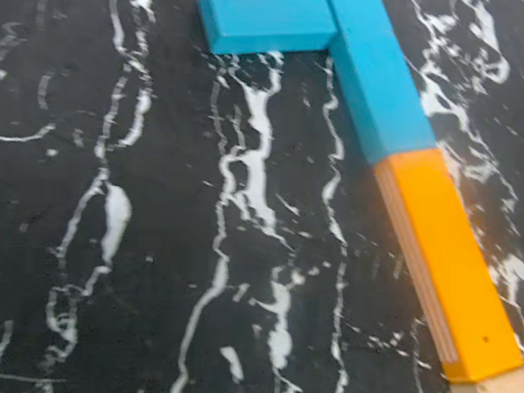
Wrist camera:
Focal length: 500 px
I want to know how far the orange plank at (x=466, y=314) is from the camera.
19.4 cm
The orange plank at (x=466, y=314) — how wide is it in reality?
3.1 cm
